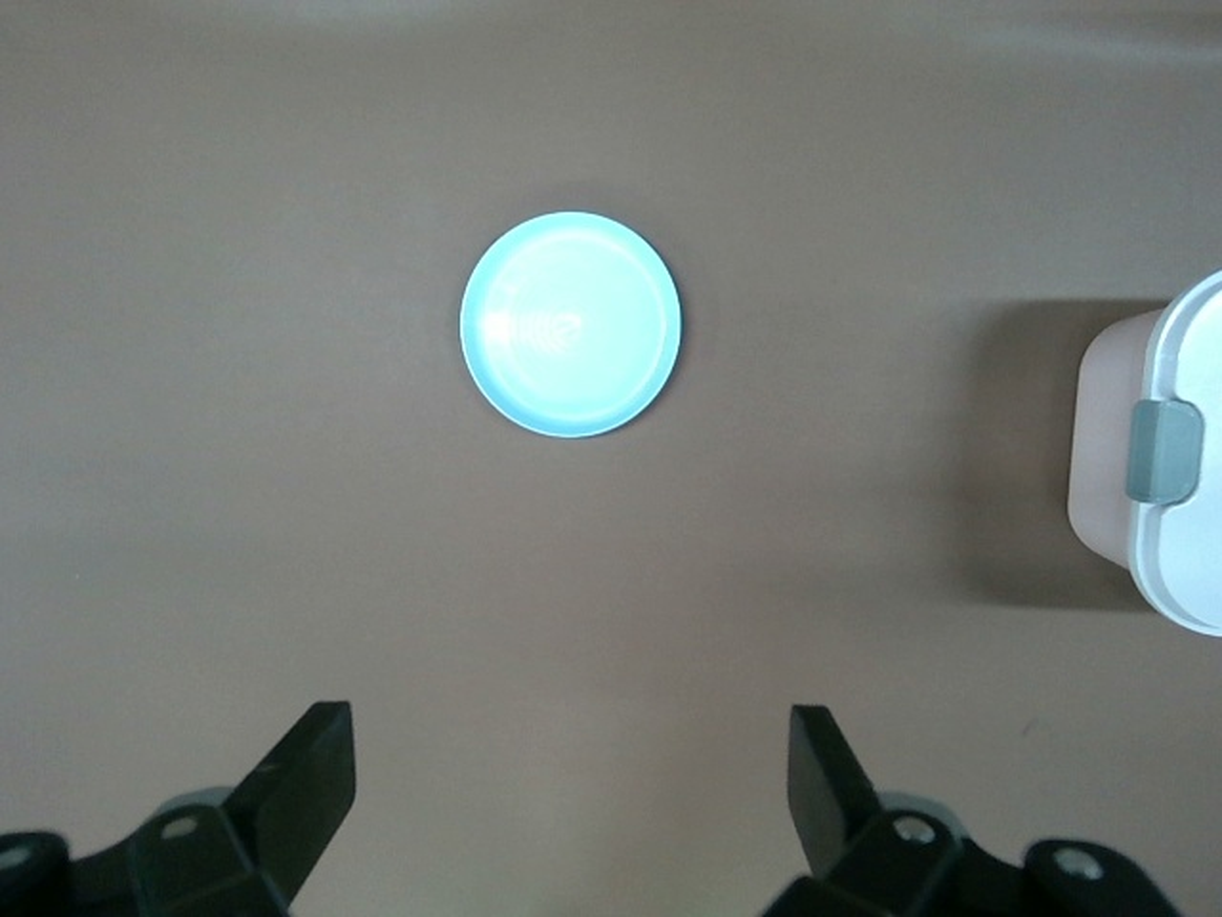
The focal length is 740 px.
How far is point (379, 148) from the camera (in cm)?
63.0
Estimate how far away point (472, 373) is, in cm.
64.4
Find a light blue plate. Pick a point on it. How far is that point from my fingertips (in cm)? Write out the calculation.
Where the fingertips would meet: at (570, 746), depth ≈ 16.4 cm
Light blue plate: at (569, 304), depth ≈ 62.5 cm
Ahead = object depth − fingertip depth = 62.5 − 16.4 = 46.1 cm
Right of the fingertips ≈ -2.9 cm
Down from the fingertips ≈ -19.9 cm
Straight-line distance = √(ahead² + right² + down²) = √(46.1² + (-2.9)² + (-19.9)²) = 50.3 cm
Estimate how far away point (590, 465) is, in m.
0.65
